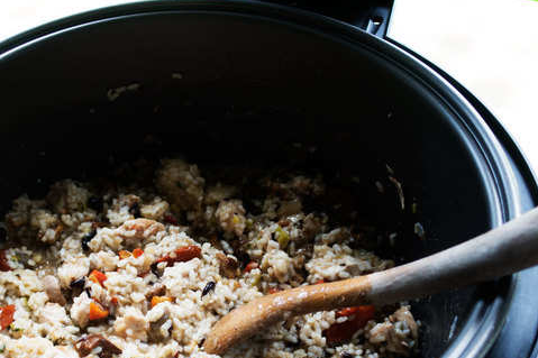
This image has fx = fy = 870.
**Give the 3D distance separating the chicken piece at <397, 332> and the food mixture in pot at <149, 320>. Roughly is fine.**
98 mm or so.

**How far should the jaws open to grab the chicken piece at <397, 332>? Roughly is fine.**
That'd be about 16 mm.

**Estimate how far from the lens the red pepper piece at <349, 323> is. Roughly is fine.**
That's 356 mm.

